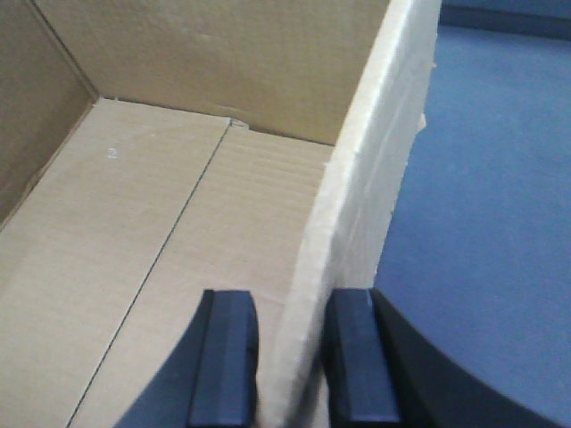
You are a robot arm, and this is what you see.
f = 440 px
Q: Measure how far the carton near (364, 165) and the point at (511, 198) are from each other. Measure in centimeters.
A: 50.8 cm
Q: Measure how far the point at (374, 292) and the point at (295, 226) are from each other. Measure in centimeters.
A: 21.4 cm
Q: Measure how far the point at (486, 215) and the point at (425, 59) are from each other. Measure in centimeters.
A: 41.1 cm
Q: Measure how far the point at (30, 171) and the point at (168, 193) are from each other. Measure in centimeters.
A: 12.3 cm
